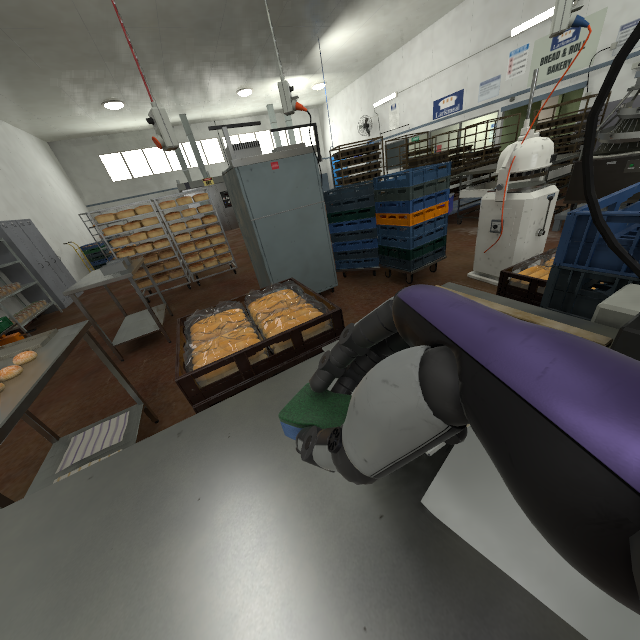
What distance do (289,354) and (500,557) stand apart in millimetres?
731

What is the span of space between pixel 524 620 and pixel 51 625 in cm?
65.5

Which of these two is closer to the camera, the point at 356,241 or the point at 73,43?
the point at 356,241

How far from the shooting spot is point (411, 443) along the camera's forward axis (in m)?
0.125

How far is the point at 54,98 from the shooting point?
6394 millimetres

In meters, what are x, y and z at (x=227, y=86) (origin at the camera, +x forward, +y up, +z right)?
(7.968, 7.562, -2.996)

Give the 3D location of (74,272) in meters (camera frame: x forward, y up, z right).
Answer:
(7.204, 1.391, -7.188)

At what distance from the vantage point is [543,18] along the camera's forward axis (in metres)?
5.110

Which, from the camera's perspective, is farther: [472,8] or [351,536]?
[472,8]

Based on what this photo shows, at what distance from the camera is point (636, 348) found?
334mm

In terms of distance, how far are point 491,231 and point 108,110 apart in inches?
450.76

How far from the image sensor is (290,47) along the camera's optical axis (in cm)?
651.0

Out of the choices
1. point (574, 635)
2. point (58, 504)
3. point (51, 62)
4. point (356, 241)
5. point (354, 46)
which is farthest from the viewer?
point (354, 46)

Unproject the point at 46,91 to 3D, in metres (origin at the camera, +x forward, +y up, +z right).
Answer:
(6.009, 5.581, -6.680)

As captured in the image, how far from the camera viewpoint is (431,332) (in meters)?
0.137

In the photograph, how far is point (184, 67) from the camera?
6.323m

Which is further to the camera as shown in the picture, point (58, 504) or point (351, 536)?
point (58, 504)

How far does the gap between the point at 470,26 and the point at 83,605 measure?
35.146 ft

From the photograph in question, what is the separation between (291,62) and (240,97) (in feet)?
9.222

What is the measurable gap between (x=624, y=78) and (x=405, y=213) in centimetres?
621.3

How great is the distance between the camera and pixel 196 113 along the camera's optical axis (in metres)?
9.728

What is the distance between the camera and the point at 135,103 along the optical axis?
25.264ft

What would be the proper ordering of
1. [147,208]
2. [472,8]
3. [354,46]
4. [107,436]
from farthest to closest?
[354,46], [472,8], [147,208], [107,436]
